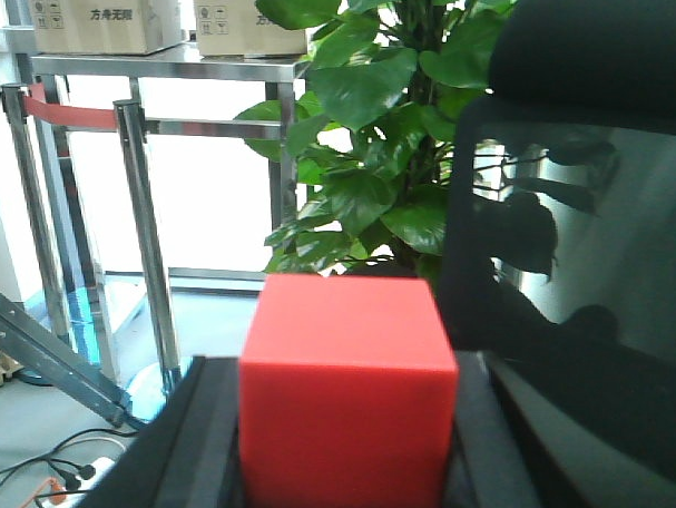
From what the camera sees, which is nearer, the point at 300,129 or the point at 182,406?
the point at 182,406

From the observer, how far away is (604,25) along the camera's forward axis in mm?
674

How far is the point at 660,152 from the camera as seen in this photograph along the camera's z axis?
0.711 meters

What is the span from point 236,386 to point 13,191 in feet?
6.355

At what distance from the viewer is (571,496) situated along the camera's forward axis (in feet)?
0.213

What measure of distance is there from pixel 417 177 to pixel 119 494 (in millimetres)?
1158

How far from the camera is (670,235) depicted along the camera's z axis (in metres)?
0.718

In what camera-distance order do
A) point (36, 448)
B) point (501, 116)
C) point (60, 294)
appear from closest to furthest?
point (501, 116)
point (36, 448)
point (60, 294)

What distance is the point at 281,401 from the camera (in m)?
0.083

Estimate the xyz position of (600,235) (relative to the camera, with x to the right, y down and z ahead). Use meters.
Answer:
(0.364, -0.026, 0.765)

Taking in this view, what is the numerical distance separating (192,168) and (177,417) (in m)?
1.932

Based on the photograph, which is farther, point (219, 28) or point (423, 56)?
point (219, 28)

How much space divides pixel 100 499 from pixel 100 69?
131.3 cm

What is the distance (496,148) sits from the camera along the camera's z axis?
804 millimetres

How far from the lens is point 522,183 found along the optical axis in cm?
79.5

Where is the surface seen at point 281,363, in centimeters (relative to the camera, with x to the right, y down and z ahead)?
(-0.8, 1.6, 8.0)

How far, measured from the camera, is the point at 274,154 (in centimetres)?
138.1

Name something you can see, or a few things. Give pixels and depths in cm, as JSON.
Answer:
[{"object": "matte red cube", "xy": [348, 381], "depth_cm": 8.2}]
